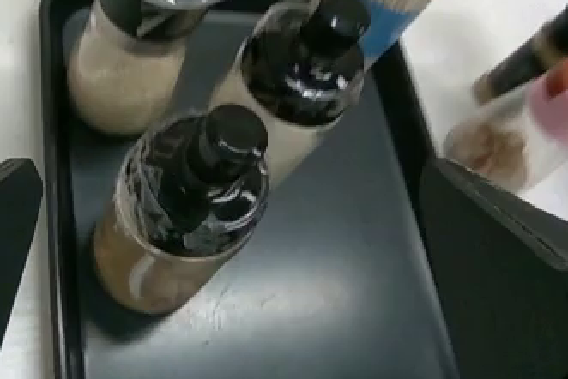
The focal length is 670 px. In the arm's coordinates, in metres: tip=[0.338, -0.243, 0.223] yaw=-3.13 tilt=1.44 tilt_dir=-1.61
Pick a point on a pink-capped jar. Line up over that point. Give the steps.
Pink-capped jar: at (519, 138)
Spot straight below the gripper: (87, 355)
Offset right in the picture ≈ 0.237 m
Offset up in the picture ≈ 0.131 m
Picture right, in the arm's axes = (cos(yaw), sin(yaw)) = (cos(-3.13), sin(-3.13)) = (-1.000, -0.012)
Picture up, in the arm's axes = (-sin(yaw), cos(yaw)) = (0.012, -1.000)
Move = offset right · picture right + offset up · picture up = 0.237 · (-1.000, -0.012) + 0.131 · (0.012, -1.000) = (-0.235, -0.134) m
Goal = tip + move = (0.338, -0.243) + (-0.235, -0.134) = (0.103, -0.377) m
Distance to move = √((-0.235)² + (-0.134)²) = 0.271 m
Lined up before the move (within 0.02 m)? 0.271 ≥ 0.02, so no
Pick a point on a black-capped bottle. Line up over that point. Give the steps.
Black-capped bottle: at (297, 72)
Spot straight below the gripper: (87, 355)
Offset right in the picture ≈ 0.065 m
Offset up in the picture ≈ 0.106 m
Picture right, in the arm's axes = (cos(yaw), sin(yaw)) = (cos(-3.13), sin(-3.13)) = (-1.000, -0.012)
Picture up, in the arm's axes = (-sin(yaw), cos(yaw)) = (0.012, -1.000)
Move = offset right · picture right + offset up · picture up = 0.065 · (-1.000, -0.012) + 0.106 · (0.012, -1.000) = (-0.064, -0.107) m
Goal = tip + move = (0.338, -0.243) + (-0.064, -0.107) = (0.274, -0.350) m
Distance to move = √((-0.064)² + (-0.107)²) = 0.125 m
Lined up before the move (within 0.02 m)? 0.125 ≥ 0.02, so no
